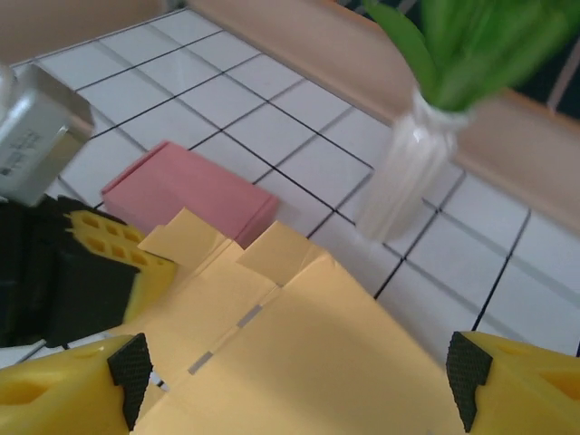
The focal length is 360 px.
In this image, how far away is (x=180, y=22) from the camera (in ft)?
2.170

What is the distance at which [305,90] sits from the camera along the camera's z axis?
1.924ft

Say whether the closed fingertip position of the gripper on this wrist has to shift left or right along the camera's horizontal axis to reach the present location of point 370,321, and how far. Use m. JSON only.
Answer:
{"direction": "right", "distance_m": 0.048}

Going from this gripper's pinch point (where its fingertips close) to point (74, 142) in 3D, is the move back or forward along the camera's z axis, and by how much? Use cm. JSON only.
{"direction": "forward", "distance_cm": 3.8}

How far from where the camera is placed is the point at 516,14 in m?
0.208

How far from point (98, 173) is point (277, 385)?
341 millimetres

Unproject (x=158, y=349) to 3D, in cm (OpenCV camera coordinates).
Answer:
(-8.3, 8.1, 22.5)

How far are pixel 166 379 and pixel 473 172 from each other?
488mm

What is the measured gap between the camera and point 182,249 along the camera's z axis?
0.213 meters

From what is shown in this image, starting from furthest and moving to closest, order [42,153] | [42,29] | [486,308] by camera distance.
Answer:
[42,29], [486,308], [42,153]

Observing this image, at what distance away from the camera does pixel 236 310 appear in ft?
0.746

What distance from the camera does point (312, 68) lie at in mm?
620

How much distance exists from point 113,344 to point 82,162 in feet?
1.395

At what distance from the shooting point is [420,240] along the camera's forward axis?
1.427ft

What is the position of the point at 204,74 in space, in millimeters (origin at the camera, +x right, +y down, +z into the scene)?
(-138, -236, 575)

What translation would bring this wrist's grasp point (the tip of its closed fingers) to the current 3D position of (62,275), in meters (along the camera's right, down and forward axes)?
(-0.103, -0.010, 0.065)

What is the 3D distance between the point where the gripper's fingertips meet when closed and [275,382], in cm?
15.3

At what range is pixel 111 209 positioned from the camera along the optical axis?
36.8cm

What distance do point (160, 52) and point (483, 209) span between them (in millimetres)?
560

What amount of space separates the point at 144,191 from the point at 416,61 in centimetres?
28.2

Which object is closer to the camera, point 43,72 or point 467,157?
point 43,72

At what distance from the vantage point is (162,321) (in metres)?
0.223

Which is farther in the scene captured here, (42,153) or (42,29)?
(42,29)

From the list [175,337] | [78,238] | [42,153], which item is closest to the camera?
[42,153]

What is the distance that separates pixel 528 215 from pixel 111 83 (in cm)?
62.7

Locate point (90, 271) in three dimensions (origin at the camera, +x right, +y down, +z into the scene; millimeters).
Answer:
(-92, 23, 163)

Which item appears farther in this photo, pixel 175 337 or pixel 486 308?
pixel 486 308
